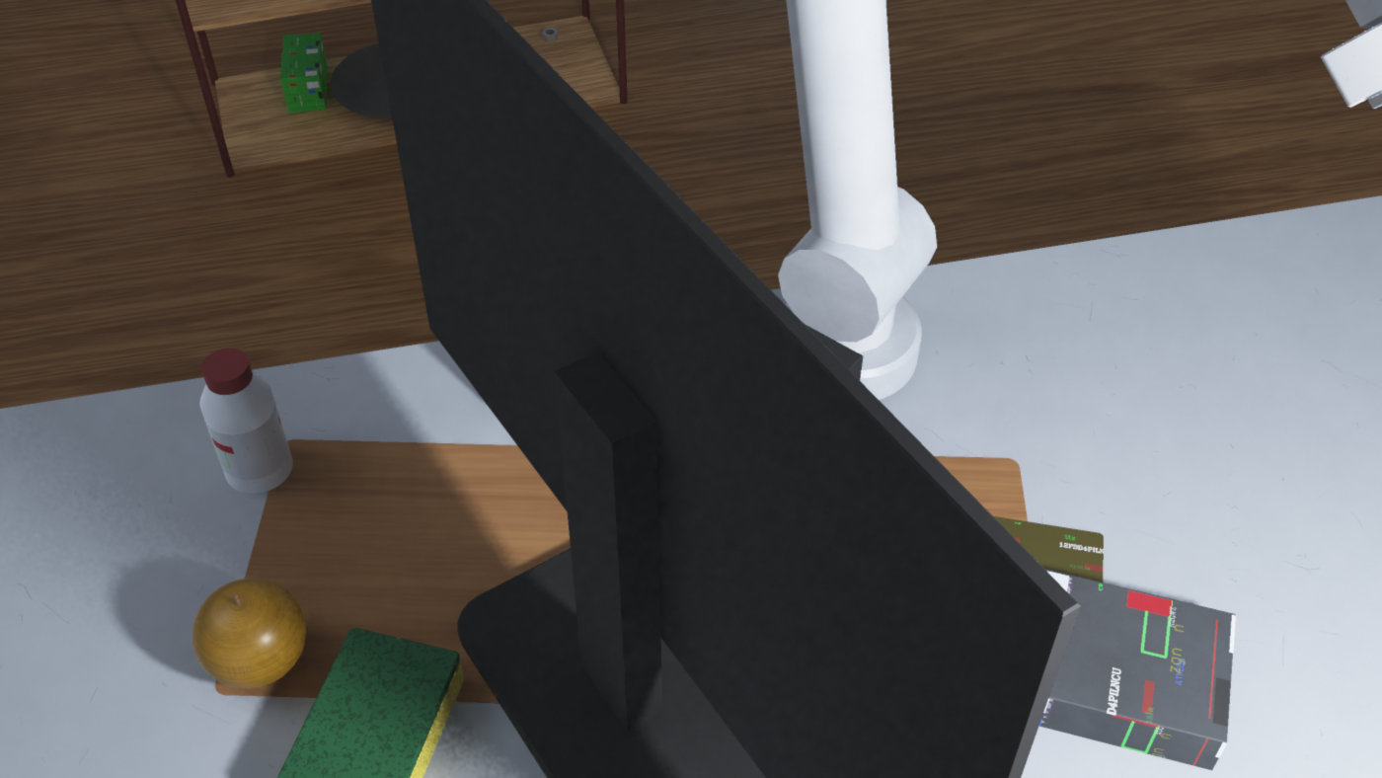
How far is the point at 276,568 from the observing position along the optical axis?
3.275ft

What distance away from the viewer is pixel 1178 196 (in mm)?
2463

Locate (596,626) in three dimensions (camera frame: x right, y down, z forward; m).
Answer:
(-0.054, 0.137, 0.868)

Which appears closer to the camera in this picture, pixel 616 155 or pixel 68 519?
pixel 616 155

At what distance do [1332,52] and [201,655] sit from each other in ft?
2.350

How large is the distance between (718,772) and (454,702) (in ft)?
0.562

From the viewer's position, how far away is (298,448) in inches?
42.02

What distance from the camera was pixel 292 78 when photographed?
99.82 inches

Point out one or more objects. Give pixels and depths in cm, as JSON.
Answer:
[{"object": "bottle", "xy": [244, 423], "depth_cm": 98.8}]

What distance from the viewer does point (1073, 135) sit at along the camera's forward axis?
256.9 cm

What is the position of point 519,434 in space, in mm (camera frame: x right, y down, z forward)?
(-107, 29, 941)

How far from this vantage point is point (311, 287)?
2.312 m

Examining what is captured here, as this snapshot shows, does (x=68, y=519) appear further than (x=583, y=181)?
Yes

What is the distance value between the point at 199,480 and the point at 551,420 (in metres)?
0.321

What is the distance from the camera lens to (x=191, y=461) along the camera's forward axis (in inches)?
41.72

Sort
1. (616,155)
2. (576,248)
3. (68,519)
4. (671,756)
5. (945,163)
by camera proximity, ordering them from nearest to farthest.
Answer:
(616,155) → (576,248) → (671,756) → (68,519) → (945,163)

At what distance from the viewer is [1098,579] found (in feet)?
3.262

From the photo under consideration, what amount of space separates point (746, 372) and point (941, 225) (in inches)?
73.35
